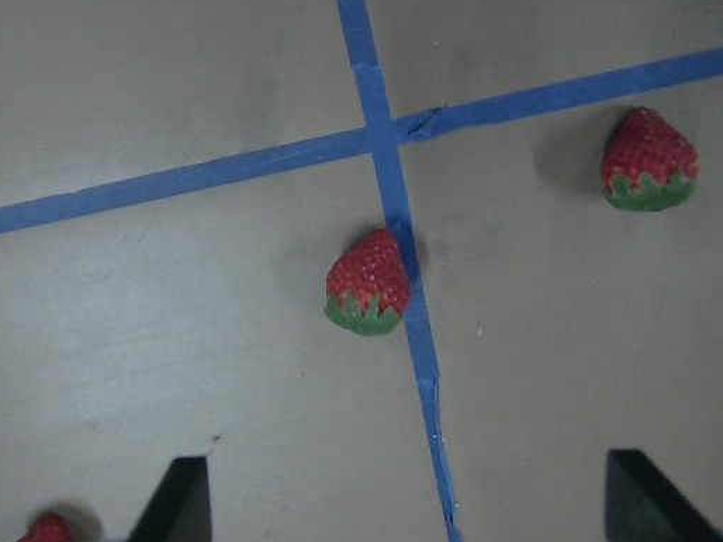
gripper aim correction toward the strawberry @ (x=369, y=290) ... Left 0.3 inches; up 1.2 inches.
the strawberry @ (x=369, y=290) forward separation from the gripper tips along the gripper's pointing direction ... 2.8 inches.
